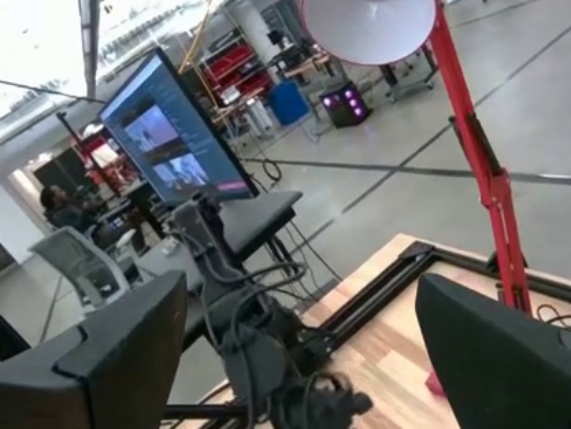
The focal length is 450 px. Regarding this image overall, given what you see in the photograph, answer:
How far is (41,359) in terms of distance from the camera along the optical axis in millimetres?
62

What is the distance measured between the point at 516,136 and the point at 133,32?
13.559 feet

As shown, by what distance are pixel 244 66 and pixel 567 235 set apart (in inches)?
183.66

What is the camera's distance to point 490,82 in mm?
4232

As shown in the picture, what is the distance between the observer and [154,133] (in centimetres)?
130.8

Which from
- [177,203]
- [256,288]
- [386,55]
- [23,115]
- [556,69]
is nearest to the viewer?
[386,55]

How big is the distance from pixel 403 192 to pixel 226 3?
3.498m

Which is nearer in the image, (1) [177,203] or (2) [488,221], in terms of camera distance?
(1) [177,203]

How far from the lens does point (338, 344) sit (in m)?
0.915

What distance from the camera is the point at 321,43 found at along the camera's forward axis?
43.9 centimetres

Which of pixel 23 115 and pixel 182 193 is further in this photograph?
pixel 23 115

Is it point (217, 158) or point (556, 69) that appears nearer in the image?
point (217, 158)

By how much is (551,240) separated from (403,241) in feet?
4.727

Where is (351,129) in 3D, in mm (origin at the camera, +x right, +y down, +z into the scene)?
(804, -1050, 5542)

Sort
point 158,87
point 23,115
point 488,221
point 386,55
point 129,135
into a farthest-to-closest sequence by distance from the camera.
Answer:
point 23,115, point 488,221, point 129,135, point 158,87, point 386,55

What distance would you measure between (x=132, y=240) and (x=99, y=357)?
3.604 meters

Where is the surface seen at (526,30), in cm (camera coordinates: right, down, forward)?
(262.9, -200.8, 495.9)

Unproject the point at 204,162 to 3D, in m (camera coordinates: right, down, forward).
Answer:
(-0.221, -0.141, 1.199)

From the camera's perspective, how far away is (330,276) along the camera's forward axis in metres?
2.938

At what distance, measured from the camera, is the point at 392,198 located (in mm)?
3430

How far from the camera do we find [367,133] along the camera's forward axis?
5095 mm

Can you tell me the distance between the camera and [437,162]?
11.625 ft

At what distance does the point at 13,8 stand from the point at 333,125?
3.899 m
